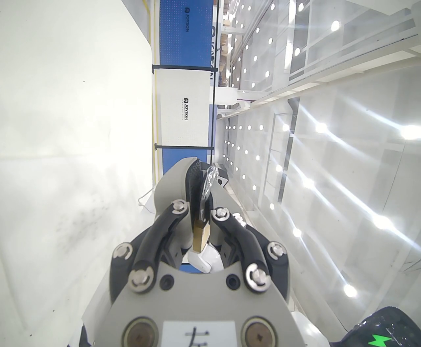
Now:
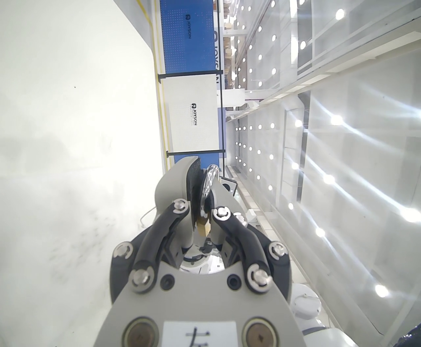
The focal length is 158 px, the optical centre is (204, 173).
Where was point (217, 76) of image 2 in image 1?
[212, 72]
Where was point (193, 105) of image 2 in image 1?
[185, 99]
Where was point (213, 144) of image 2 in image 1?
[202, 141]
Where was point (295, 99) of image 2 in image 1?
[285, 103]
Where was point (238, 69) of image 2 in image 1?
[233, 67]
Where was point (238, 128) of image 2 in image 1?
[228, 127]
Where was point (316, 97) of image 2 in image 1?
[304, 104]
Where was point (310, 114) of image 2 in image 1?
[297, 120]
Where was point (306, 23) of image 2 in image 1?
[303, 30]
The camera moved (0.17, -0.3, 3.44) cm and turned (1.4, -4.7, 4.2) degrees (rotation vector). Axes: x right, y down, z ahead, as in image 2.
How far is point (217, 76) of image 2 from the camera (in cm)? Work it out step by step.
Match in image 1: (212, 72)
Lens distortion: small
Corrected for the turn = (212, 72) rotated by (-1.4, 4.7, -4.2) degrees = (218, 76)
Disparity in x = 218 − 217 = 1 px, too small to triangulate
Depth ≈ 261.2 cm
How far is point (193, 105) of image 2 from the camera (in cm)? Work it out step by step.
Match in image 1: (185, 99)
Lens distortion: small
Corrected for the turn = (185, 99) rotated by (-1.4, 4.7, -4.2) degrees = (193, 105)
Disparity in x = 193 − 193 = 0 px, too small to triangulate
Depth ≈ 270.5 cm
